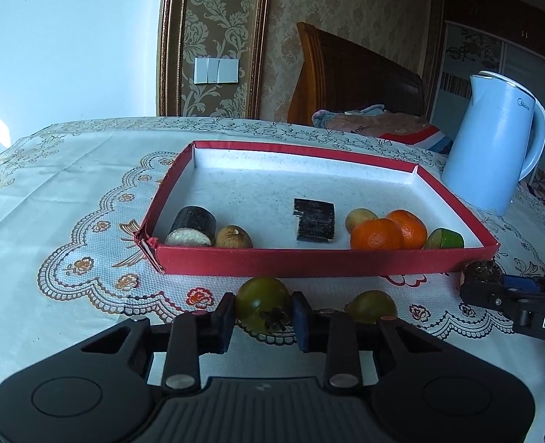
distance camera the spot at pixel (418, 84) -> 2.059 meters
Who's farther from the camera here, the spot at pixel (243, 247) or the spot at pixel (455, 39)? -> The spot at pixel (455, 39)
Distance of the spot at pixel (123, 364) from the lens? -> 0.059 meters
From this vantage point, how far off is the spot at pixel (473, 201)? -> 0.374 meters
